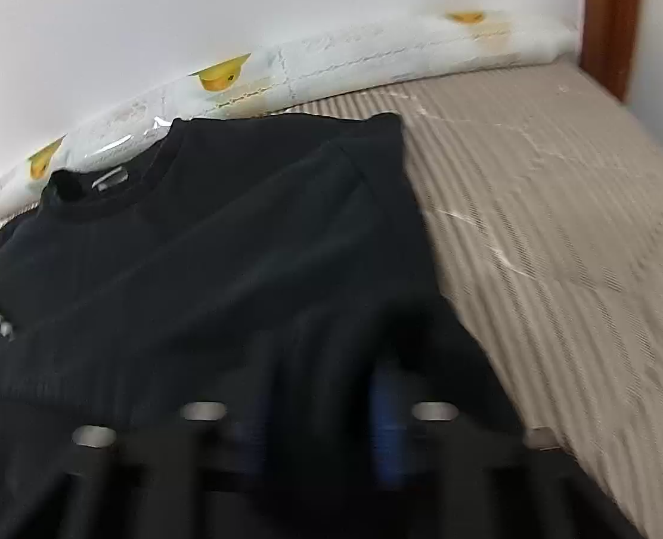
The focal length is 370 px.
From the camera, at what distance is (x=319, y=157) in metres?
0.243

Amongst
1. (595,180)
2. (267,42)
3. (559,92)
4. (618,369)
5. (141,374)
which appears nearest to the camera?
(618,369)

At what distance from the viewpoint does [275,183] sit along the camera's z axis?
0.238 m

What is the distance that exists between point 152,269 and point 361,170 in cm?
15.4

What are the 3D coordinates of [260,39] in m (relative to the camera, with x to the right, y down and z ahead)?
(-0.068, -0.226, 0.311)

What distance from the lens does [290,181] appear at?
0.236 metres

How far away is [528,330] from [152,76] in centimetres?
40.1

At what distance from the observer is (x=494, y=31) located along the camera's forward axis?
282 mm

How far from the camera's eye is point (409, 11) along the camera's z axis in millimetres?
303

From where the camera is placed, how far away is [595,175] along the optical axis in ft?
0.715

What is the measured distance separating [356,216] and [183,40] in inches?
10.45

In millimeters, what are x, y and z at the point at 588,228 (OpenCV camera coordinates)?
(166, -23, 197)

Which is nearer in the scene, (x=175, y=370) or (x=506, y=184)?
(x=175, y=370)

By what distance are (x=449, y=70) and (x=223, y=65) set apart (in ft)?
0.718

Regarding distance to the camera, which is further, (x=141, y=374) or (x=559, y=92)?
(x=559, y=92)

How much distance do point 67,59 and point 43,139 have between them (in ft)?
0.385

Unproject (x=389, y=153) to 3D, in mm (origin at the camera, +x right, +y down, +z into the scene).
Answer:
(40, -78, 242)

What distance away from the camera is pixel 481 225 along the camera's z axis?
0.216 metres

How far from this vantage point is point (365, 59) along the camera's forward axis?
0.966ft

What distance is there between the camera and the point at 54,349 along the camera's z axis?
20.4 cm

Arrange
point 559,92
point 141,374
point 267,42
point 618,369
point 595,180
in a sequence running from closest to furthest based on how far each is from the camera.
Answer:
point 618,369
point 141,374
point 595,180
point 559,92
point 267,42

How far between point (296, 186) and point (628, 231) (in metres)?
0.229
